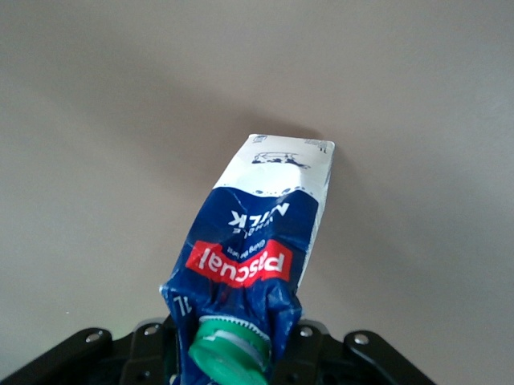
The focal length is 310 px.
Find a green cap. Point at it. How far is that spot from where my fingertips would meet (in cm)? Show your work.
Where the fingertips would meet: pixel (238, 306), depth ≈ 16.4 cm
Green cap: pixel (229, 352), depth ≈ 10.3 cm
Forward = object depth − fingertip depth = 10.3 − 16.4 = -6.1 cm
Right of the fingertips ≈ 0.1 cm
Down from the fingertips ≈ -0.7 cm
Straight-line distance = √(forward² + right² + down²) = √((-6.1)² + 0.1² + (-0.7)²) = 6.1 cm
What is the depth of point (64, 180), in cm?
36.6
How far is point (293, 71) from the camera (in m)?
0.26
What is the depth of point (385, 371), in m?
0.09
